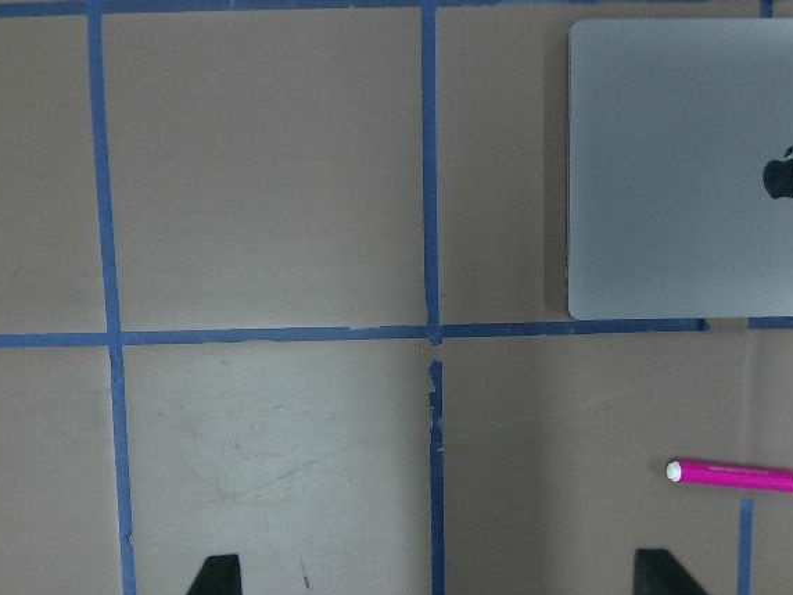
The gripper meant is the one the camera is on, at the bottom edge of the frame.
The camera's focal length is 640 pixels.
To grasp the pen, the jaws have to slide right.
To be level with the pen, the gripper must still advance 32.1cm.
